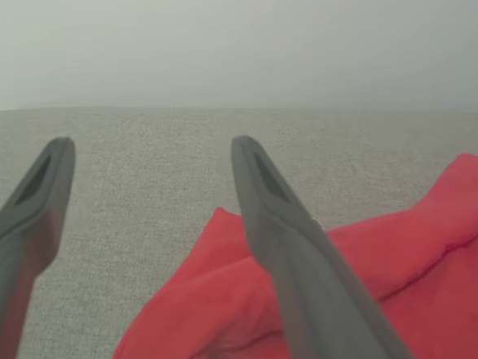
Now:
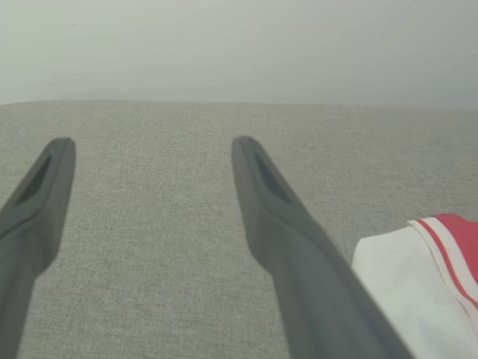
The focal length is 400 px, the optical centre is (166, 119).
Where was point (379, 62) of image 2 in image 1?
[376, 58]
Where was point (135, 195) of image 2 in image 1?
[117, 216]
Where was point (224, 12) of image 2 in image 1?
[214, 10]
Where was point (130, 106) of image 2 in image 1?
[115, 113]
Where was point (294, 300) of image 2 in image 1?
on the gripper
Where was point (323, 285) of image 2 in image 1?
on the gripper
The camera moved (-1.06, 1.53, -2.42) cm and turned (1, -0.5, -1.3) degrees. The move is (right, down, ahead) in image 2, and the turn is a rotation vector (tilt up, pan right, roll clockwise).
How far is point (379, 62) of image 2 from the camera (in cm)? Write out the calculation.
Match in image 1: (376, 58)
Lens distortion: small
Without the rotation = (376, 58) rotated by (-1, 0.5, 1.3) degrees = (381, 70)
Disparity in y = 70 - 62 = 8 px, too small to triangulate
Depth by eye ≈ 60.8 cm
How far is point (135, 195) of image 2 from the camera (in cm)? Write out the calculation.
Match in image 1: (117, 216)
Lens distortion: small
Without the rotation = (117, 216) rotated by (-1, 0.5, 1.3) degrees = (118, 222)
Disparity in y = 222 - 195 = 27 px
Pixels from centre = 222 - 119 = 103 px
Depth = (focal length × move down - pixels from centre × move ahead) / disparity = (400 × 1.53 - 103 × (-2.42)) / 27 = (612 - (-249.26)) / 27 = 861.26 / 27 = 31.9 cm
